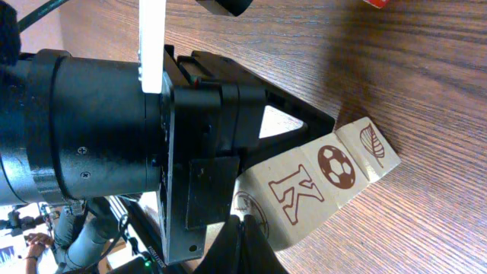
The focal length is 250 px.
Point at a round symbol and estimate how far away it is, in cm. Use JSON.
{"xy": [333, 160], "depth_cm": 11.8}
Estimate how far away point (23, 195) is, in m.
0.09
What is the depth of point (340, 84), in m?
0.15
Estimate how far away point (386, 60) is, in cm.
13.0
